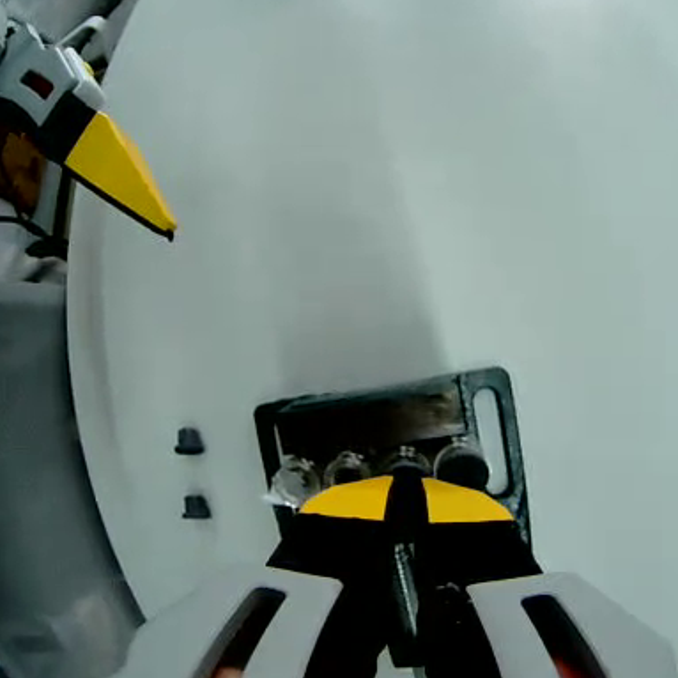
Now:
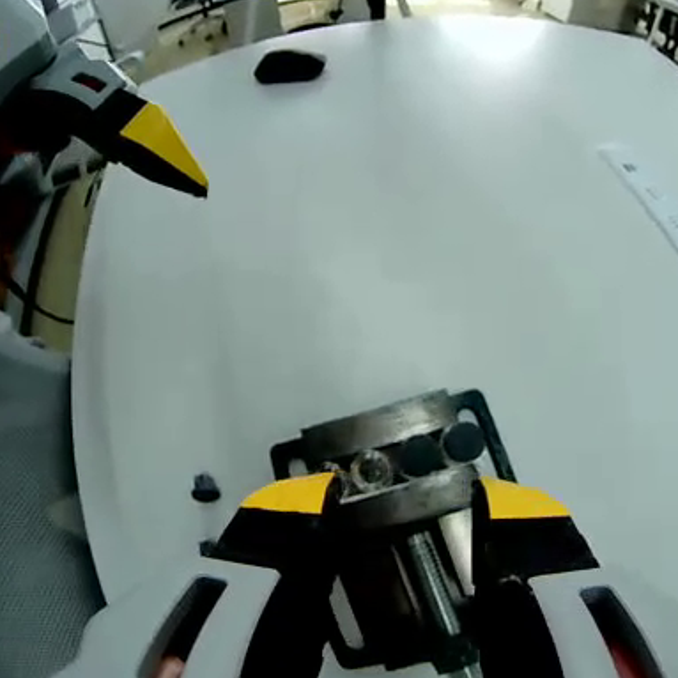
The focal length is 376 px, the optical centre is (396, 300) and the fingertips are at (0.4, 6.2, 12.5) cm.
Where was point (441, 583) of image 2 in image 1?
[409, 585]
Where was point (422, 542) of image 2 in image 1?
[402, 548]
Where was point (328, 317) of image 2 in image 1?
[341, 258]
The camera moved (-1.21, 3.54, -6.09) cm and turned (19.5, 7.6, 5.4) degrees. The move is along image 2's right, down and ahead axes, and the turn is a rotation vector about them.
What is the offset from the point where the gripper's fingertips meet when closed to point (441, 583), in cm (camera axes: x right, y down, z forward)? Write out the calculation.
Same point in image 1: (409, 585)
Lens distortion: too large to triangulate
Depth ~ 14.9 cm
Right of the camera ~ 2.3 cm
Down from the camera ~ 14.2 cm
Offset = (right, down, depth) - fingertips = (2.3, 14.2, 14.9) - (0.4, 6.2, 12.5) = (1.9, 8.0, 2.4) cm
Is that point where the fingertips would close? no
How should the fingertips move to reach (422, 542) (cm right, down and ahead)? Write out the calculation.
Same point in image 1: (402, 548)
Lens distortion: noticeable, but triangulation still works here
With the camera's turn undone = (402, 548) rotated by (-19.5, -7.6, -5.4) degrees = (384, 799)
Parallax in y = 799 - 542 = 257 px
Pixels from centre = 799 - 300 = 499 px
Depth = (focal length * move down - pixels from centre * move ahead) / parallax = (376 * 3.54 - 499 * (-6.09)) / 257 = (1331.04 - (-3038.91)) / 257 = 4369.95 / 257 = 17.0 cm
Right of the camera ~ 1.4 cm
Down from the camera ~ 12.8 cm
Offset = (right, down, depth) - fingertips = (1.4, 12.8, 17.0) - (0.4, 6.2, 12.5) = (1.0, 6.6, 4.5) cm
Is that point where the fingertips would close? no
